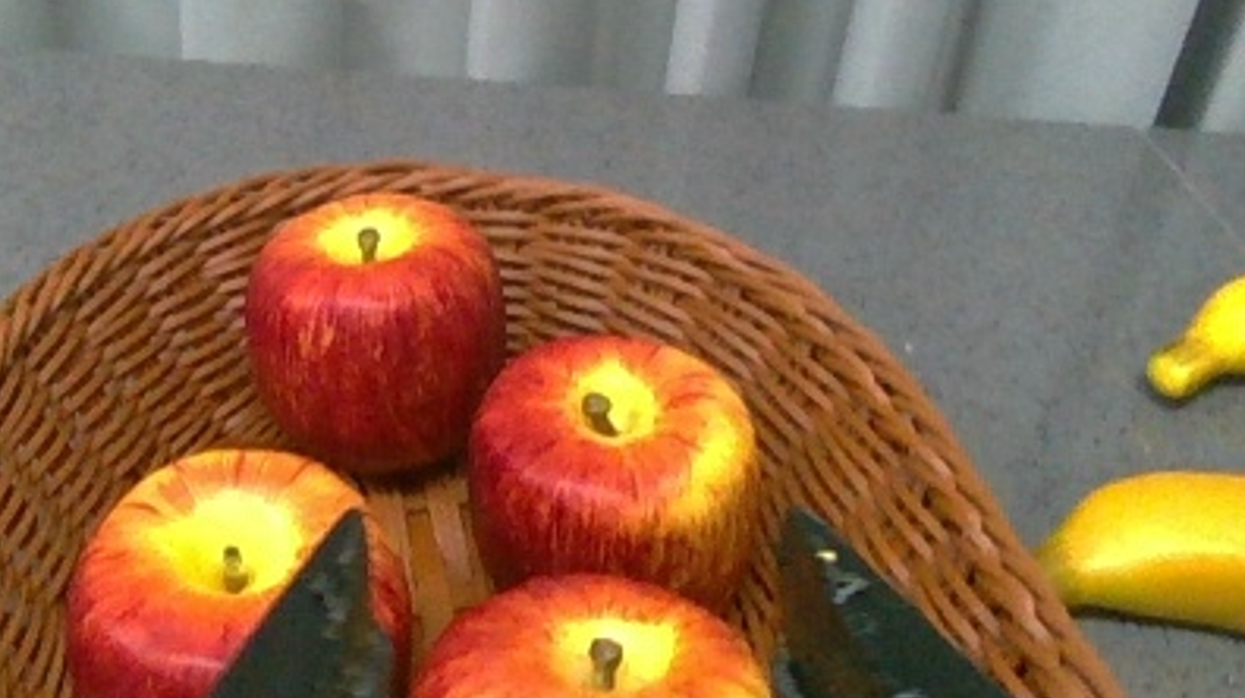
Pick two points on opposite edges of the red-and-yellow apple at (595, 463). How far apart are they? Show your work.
True size ≈ 6.4 cm
Endpoints: (468, 449), (756, 482)
Size in the image = √((756 - 468)² + (482 - 449)²) = 290 px
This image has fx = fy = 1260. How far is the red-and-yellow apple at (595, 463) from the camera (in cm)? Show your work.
Distance from the camera = focal length × true size / size in the image = 1260 × 6.4 / 290 = 27.8 cm
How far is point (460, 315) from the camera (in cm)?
31.2
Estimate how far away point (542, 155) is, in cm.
55.5
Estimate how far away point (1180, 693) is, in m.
0.314
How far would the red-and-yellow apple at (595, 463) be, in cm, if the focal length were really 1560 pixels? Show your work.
Distance from the camera = focal length × true size / size in the image = 1560 × 6.4 / 290 = 34.4 cm
